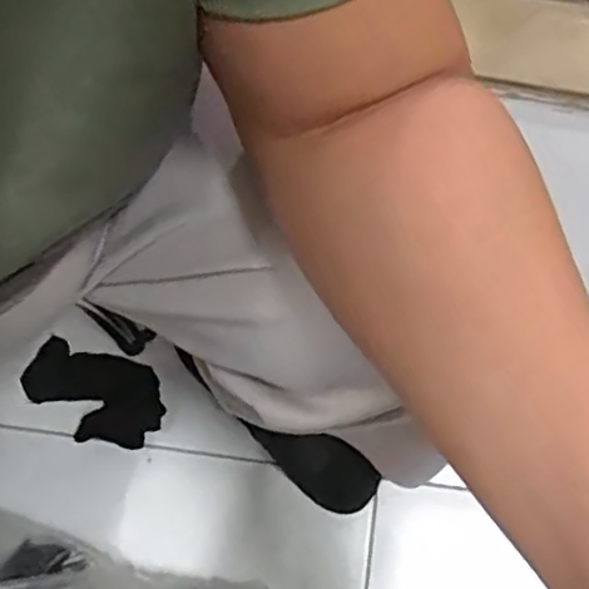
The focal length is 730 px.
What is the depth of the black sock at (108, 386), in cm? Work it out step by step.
Edge pixels: (20, 377), (161, 421)
Actual span ≈ 15.3 cm
Apparent span = √((161 − 20)² + (421 − 377)²) = 148 px
Depth = focal length × actual span ÷ apparent span = 730 × 15.3 ÷ 148 = 75.5 cm
